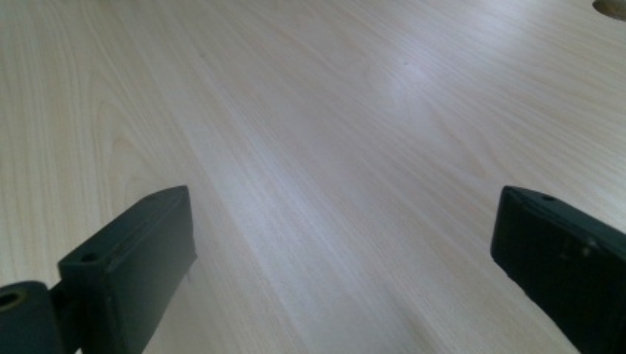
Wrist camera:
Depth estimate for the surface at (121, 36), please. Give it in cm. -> It's about 27.6cm away.
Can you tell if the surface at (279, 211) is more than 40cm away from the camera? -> no
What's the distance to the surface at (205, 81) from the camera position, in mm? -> That's 234mm.
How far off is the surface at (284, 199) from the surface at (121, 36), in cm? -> Around 22.7cm.
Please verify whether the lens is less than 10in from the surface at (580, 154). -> yes
